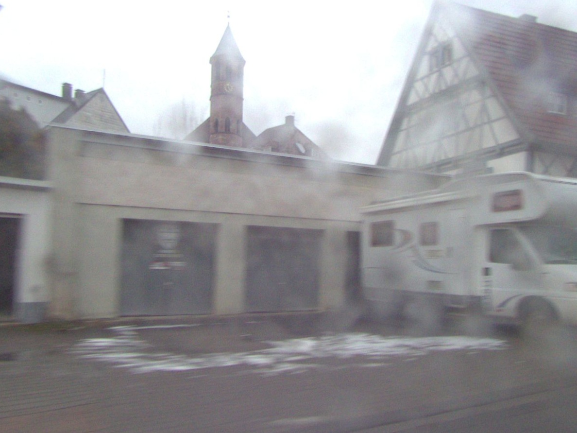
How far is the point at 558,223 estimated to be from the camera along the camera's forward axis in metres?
9.56

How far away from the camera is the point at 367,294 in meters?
12.4

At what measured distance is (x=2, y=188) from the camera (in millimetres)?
9106

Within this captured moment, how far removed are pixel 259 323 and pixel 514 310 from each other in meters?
5.04

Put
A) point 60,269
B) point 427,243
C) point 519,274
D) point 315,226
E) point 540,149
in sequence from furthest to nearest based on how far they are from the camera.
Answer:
point 540,149 → point 315,226 → point 427,243 → point 60,269 → point 519,274

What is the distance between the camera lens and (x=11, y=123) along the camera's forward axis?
15.4m

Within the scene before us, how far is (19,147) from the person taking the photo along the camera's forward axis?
1509 centimetres

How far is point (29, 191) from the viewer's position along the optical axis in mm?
9453

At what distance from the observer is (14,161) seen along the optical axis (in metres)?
15.1

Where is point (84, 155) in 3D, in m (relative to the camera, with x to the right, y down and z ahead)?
(-4.42, -1.26, 10.32)

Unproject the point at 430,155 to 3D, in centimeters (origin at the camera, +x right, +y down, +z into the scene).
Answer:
(552, -227, 1904)

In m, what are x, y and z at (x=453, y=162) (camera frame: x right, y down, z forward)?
(6.05, -1.87, 17.91)

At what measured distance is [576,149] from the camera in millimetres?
15362

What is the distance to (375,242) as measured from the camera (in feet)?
40.1

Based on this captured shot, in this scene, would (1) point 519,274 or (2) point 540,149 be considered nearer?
(1) point 519,274

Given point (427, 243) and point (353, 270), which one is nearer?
point (427, 243)

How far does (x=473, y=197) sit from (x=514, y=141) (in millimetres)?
7118

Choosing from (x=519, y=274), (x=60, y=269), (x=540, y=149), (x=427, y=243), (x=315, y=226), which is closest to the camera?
(x=519, y=274)

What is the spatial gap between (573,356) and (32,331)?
9553mm

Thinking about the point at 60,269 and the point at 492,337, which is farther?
the point at 60,269

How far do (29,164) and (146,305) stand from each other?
7666 mm

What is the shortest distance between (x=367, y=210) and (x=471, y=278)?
11.9 feet

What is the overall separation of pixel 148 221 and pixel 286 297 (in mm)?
4063
